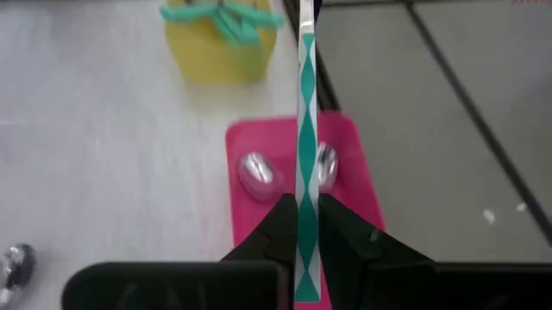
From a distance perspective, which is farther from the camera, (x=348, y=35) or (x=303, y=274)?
(x=348, y=35)

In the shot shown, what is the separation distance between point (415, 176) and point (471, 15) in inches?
54.28

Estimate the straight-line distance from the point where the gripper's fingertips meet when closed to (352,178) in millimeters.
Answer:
182

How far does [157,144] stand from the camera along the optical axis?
32.2cm

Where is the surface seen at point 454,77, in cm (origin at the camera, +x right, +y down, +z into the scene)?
(102.3, -46.2, 159.4)

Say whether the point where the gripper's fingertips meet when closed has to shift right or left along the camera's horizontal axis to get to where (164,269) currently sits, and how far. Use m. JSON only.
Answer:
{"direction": "left", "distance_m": 0.025}

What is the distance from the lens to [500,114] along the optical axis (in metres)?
1.496

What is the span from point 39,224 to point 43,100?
159 millimetres

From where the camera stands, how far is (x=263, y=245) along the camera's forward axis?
64 millimetres

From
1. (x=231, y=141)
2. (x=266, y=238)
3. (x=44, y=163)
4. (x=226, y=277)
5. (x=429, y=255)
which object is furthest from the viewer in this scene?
(x=429, y=255)

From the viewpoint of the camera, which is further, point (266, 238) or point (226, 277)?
point (266, 238)

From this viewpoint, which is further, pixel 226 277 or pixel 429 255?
pixel 429 255

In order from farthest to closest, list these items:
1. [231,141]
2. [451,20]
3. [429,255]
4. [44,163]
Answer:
[451,20], [429,255], [44,163], [231,141]

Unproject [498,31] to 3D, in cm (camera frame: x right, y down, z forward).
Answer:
(145.4, -82.7, 181.0)

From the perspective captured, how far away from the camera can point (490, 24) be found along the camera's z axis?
1.837 metres

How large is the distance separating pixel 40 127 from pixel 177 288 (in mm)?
390

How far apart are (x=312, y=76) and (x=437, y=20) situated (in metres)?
2.192

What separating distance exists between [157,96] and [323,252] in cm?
33.0

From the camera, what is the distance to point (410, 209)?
121.2 centimetres

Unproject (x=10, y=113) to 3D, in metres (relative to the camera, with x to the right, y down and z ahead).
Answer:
(-0.314, -0.052, 0.325)

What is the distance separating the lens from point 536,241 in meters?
1.194

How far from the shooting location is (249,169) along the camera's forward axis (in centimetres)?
28.4

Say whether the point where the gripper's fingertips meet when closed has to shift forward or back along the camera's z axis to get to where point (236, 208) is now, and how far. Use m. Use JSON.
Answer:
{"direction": "forward", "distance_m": 0.169}

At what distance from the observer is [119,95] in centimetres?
34.8

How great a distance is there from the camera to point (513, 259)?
115.0 cm

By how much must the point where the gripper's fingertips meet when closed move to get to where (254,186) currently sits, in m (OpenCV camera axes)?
(-0.034, 0.011, 0.172)

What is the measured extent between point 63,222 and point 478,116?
178.8 centimetres
